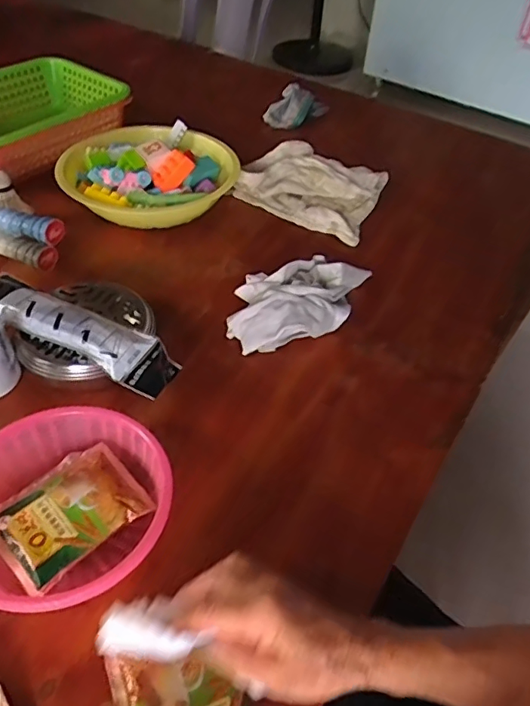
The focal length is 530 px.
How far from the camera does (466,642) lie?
1.181 ft

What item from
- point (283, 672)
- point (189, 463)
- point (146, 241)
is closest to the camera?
point (283, 672)

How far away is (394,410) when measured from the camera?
1.879 ft

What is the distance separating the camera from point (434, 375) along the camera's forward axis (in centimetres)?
60.2

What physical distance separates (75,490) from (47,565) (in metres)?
0.061

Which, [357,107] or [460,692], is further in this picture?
[357,107]

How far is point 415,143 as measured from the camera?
37.33 inches

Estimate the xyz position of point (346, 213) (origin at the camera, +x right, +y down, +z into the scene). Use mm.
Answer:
(124, -214, 814)

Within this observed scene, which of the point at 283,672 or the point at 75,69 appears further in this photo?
the point at 75,69

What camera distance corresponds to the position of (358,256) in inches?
30.07

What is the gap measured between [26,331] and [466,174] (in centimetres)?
77.5

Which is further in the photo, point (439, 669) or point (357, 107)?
point (357, 107)

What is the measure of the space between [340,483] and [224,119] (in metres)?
0.834

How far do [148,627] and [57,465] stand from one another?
0.172m

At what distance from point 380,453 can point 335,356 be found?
0.130 metres

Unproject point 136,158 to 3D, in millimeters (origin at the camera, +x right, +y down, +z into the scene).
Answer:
(-182, -274, 751)

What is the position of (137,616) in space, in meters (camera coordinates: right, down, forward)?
(-0.088, 0.184, 0.370)

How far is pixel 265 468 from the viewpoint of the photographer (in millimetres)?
511

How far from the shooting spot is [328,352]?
2.015 feet

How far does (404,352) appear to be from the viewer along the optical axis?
62.3cm

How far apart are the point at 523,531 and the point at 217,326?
143.1 centimetres

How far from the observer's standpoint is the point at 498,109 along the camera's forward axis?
2.125m

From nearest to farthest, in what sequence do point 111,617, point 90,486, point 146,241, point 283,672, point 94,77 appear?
point 283,672, point 111,617, point 90,486, point 146,241, point 94,77
